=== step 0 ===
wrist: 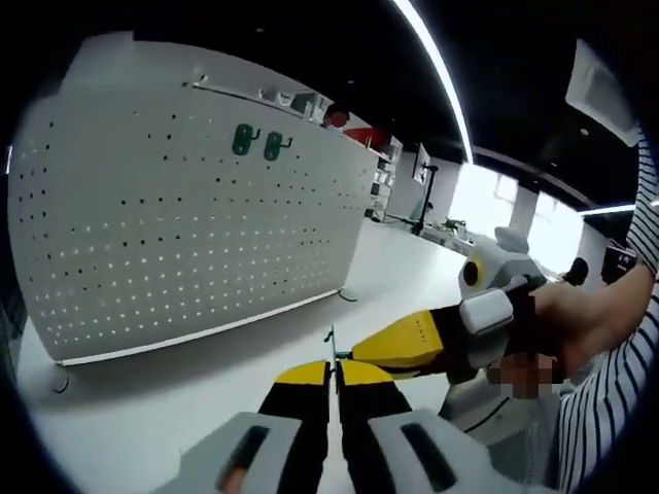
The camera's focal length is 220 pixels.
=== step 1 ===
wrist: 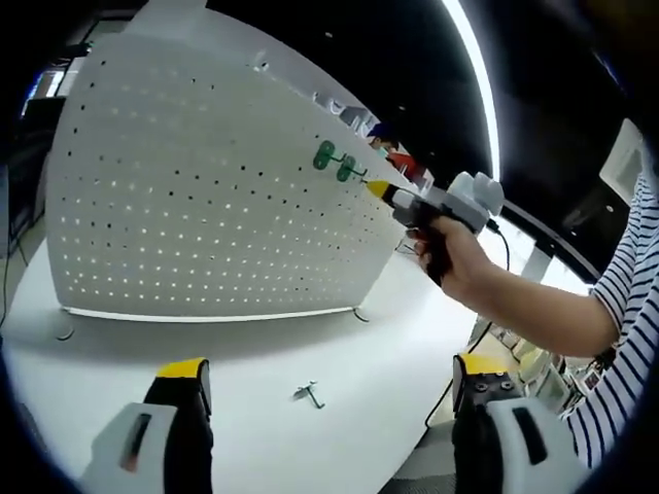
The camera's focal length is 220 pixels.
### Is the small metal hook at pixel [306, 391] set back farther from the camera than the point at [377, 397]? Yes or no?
No.

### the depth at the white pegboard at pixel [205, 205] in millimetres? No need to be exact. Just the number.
229

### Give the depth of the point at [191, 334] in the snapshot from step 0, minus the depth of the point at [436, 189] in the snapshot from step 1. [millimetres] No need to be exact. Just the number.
-4912

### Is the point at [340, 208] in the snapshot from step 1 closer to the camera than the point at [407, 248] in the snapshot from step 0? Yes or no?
Yes.

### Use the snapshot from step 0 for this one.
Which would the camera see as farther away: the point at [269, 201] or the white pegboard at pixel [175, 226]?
point at [269, 201]

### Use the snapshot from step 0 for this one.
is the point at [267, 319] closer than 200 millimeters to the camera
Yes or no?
No.

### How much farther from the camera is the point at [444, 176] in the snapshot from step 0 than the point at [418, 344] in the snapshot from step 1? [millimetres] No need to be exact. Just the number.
4079

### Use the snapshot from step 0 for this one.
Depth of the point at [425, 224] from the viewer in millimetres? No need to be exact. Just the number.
3420

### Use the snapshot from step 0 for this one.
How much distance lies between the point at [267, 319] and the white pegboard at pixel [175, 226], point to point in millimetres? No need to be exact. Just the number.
257

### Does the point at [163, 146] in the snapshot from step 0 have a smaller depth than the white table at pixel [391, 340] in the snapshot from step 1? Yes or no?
Yes.

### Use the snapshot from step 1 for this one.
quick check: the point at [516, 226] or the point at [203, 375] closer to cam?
point at [203, 375]

